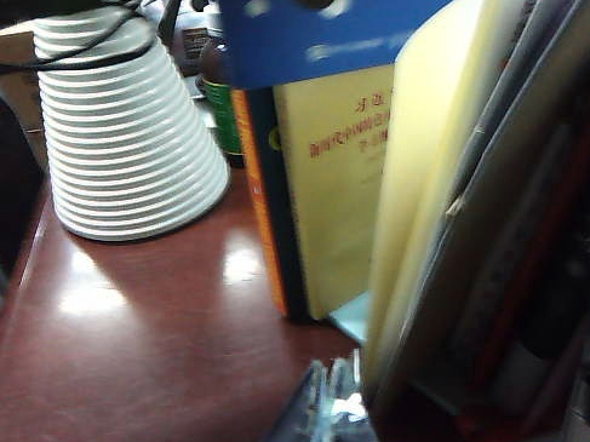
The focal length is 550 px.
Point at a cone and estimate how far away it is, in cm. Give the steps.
Location: (126, 133)
Edge pixels: (51, 179), (194, 103)
Size in the image = √((194 - 51)² + (179 - 103)²) = 162 px
Real size ≈ 15.0 cm
Depth = focal length · real size / size in the image = 550 · 15.0 / 162 = 50.9 cm
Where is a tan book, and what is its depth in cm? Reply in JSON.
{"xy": [338, 188], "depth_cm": 38.6}
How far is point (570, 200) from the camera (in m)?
0.249
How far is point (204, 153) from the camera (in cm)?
55.8
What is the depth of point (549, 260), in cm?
27.8
